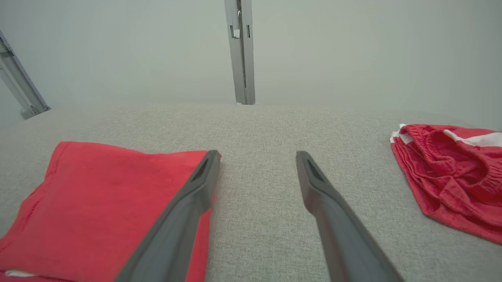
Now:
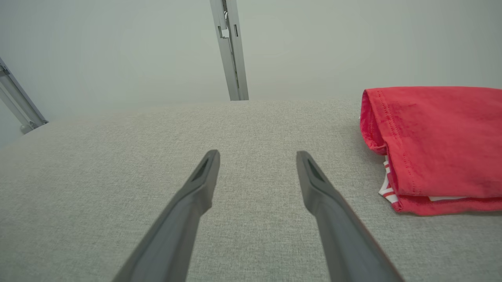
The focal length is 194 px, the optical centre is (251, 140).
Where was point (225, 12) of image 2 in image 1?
[238, 11]
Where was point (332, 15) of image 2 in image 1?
[348, 24]
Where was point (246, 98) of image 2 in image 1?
[252, 98]
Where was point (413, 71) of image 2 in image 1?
[425, 88]
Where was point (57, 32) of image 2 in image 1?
[65, 18]
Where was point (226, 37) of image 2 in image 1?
[238, 37]
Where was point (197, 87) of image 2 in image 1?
[203, 85]
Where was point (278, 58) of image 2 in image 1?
[289, 64]
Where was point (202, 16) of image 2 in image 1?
[215, 14]
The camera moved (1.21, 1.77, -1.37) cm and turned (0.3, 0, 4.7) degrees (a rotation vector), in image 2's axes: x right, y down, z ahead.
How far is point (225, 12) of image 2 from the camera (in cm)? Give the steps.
In image 1: (238, 11)
Lens distortion: small
Corrected for the turn = (238, 11) rotated by (-0.3, 0, -4.7) degrees = (228, 14)
Disparity in x = 228 - 225 = 3 px, too small to triangulate
Depth by eye ≈ 61.2 cm
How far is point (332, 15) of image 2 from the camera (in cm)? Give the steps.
In image 1: (348, 24)
Lens distortion: small
Corrected for the turn = (348, 24) rotated by (-0.3, 0, -4.7) degrees = (338, 18)
Disparity in x = 338 - 332 = 6 px, too small to triangulate
Depth by eye ≈ 58.2 cm
